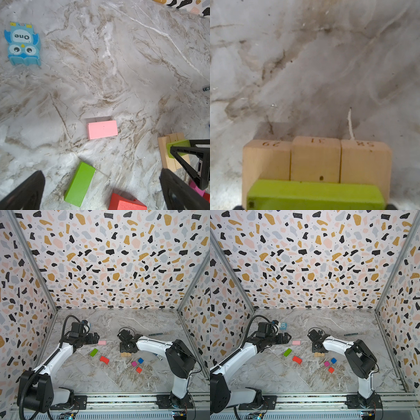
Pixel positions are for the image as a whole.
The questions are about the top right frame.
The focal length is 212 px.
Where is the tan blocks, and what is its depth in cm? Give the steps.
Location: (316, 161)
Edge pixels: (290, 158), (340, 160)
Apparent size = √((340 − 290)² + (160 − 158)²) = 50 px
True size ≈ 2.5 cm
Distance = focal length × true size ÷ apparent size = 212 × 2.5 ÷ 50 = 10.6 cm
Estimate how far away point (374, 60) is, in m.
0.113
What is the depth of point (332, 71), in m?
0.115
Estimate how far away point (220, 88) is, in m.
0.120
